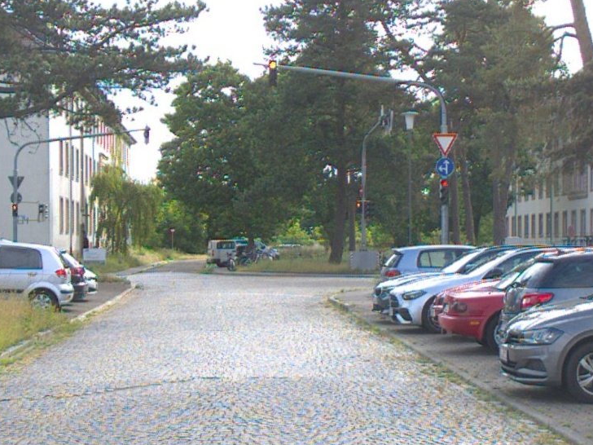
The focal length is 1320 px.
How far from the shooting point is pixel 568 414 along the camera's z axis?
12.3m

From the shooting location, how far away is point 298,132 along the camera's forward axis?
228 ft

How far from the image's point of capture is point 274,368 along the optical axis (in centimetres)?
1628

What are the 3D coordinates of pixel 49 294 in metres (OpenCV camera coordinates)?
(-5.22, 1.45, 27.67)

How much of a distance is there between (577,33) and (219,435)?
39.3 metres

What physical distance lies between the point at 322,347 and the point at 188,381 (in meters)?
5.47

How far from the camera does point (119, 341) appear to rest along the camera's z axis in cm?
2093

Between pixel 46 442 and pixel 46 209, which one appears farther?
pixel 46 209

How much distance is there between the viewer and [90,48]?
4850 cm

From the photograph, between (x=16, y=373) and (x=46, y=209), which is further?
(x=46, y=209)

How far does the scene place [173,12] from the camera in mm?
48691

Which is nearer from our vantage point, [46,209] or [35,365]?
[35,365]

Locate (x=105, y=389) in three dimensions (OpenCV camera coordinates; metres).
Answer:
(-2.04, 1.71, 13.96)

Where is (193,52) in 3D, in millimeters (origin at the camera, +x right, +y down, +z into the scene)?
(-3708, -5814, 47379)

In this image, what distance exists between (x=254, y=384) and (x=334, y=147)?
199 feet

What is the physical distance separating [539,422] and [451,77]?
5160cm

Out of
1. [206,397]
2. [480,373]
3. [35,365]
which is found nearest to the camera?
[206,397]

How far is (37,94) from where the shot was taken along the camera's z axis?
1887 inches

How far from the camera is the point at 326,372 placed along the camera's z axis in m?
15.9

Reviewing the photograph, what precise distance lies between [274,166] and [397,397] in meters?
59.0

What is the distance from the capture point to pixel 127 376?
49.9 feet

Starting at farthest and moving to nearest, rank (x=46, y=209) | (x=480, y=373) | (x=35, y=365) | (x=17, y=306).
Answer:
1. (x=46, y=209)
2. (x=17, y=306)
3. (x=35, y=365)
4. (x=480, y=373)

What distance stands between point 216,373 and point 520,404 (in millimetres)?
3860
